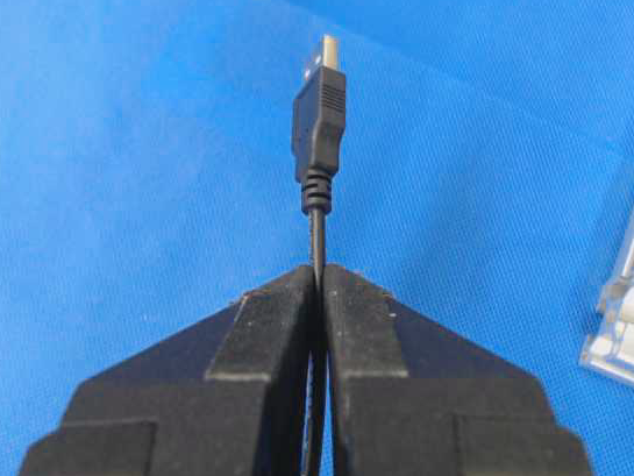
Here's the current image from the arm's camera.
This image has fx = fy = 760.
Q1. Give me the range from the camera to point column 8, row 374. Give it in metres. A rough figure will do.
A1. 0.23 metres from the camera.

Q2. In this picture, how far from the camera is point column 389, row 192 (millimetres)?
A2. Close to 255 millimetres.

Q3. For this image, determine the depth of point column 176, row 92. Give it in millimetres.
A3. 262 millimetres, roughly.

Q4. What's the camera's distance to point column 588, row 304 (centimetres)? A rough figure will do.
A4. Close to 25 centimetres.

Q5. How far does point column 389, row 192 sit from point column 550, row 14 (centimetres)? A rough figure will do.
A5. It's about 9 centimetres.

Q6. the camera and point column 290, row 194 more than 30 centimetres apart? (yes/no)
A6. No.

